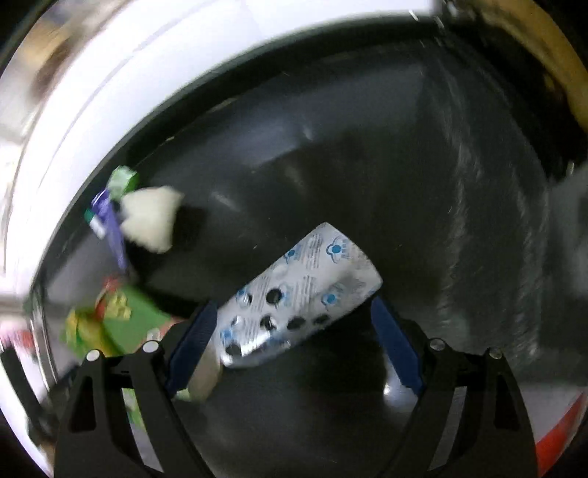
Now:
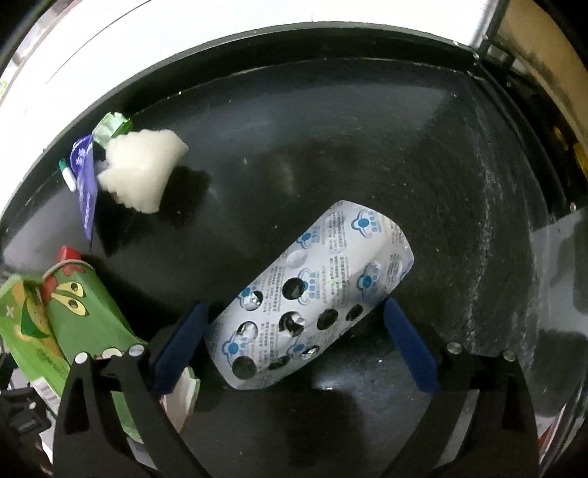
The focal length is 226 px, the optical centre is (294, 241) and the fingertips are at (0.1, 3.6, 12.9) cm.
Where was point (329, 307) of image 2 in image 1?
[297, 316]
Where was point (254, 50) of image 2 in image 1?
[221, 87]
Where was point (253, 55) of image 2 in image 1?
[221, 91]
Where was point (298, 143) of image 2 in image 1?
[279, 165]
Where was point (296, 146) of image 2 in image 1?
[277, 167]
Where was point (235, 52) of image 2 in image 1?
[204, 91]
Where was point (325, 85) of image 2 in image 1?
[294, 99]
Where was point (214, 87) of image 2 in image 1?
[196, 127]
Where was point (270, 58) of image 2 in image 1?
[236, 89]
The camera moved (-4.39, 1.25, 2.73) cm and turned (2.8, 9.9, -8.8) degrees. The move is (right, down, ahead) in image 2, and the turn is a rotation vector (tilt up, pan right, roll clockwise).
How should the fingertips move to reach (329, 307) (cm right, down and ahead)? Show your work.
In image 1: (297, 316)
Lens distortion: small
With the camera's turn undone = (297, 316) rotated by (-2.8, -9.9, 8.8) degrees = (245, 326)
Parallax in x = 245 − 329 = -84 px
Pixels from centre = 245 − 294 = -49 px
Depth = (focal length × move right − pixels from centre × move ahead) / parallax = (226 × (-4.39) − (-49) × 2.73) / (-84) = (-992.14 − (-133.77)) / (-84) = -858.37 / (-84) = 10.2 cm
Right of the camera ≈ 1.7 cm
Down from the camera ≈ 3.1 cm
From the fingertips = (right, down, depth) − fingertips = (1.7, 3.1, 10.2) − (0.1, 3.6, 12.9) = (1.6, -0.5, -2.7) cm
If I closed now, would that point be between the fingertips? maybe
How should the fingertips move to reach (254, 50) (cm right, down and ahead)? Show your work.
In image 1: (221, 87)
Lens distortion: significant, but it mostly cancels in the depth
With the camera's turn undone = (221, 87) rotated by (-2.8, -9.9, 8.8) degrees = (204, 81)
Parallax in x = 204 − 254 = -50 px
Pixels from centre = 204 − 294 = -90 px
Depth = (focal length × move right − pixels from centre × move ahead) / parallax = (226 × (-4.39) − (-90) × 2.73) / (-50) = (-992.14 − (-245.7)) / (-50) = -746.44 / (-50) = 14.9 cm
Right of the camera ≈ -3.7 cm
Down from the camera ≈ -17.5 cm
From the fingertips = (right, down, depth) − fingertips = (-3.7, -17.5, 14.9) − (0.1, 3.6, 12.9) = (-3.8, -21.1, 2.0) cm
If I closed now, would that point be between the fingertips? no
